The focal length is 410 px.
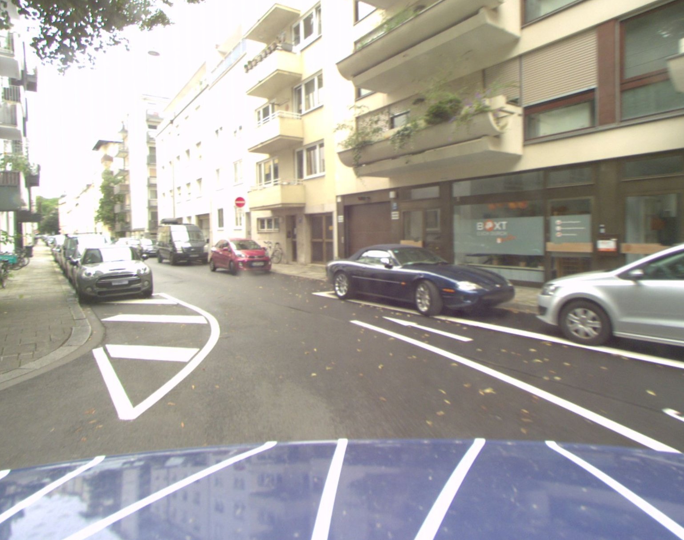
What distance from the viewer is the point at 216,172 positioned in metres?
28.1

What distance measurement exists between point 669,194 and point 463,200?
498 centimetres

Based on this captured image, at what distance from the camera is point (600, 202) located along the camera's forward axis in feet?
26.8

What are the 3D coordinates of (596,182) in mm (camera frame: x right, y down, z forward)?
(5223, -1803, 8201)

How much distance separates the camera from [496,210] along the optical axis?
10.3 meters

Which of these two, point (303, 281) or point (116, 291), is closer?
point (116, 291)

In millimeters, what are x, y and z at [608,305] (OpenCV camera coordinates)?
(3266, 429, 5024)

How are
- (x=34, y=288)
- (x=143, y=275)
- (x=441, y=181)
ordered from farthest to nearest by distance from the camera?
(x=34, y=288) → (x=441, y=181) → (x=143, y=275)

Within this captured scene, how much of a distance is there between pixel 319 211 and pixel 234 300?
762 cm

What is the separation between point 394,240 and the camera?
1330cm

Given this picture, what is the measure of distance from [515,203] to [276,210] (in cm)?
1160

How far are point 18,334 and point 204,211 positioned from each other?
973 inches

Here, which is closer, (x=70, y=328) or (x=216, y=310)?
(x=70, y=328)

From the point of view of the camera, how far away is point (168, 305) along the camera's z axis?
9.96m

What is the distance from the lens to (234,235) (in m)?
25.9

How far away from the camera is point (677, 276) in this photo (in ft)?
18.2

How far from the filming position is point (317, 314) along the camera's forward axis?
8.30 metres

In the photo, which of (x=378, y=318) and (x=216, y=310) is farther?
(x=216, y=310)

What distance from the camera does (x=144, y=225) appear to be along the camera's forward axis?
5216 cm

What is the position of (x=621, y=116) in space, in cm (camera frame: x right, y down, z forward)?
(546, -300, 768)

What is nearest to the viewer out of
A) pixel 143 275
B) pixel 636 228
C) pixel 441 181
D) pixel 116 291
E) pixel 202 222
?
pixel 636 228

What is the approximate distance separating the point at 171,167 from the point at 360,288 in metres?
36.8

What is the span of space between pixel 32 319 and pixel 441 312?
27.0ft
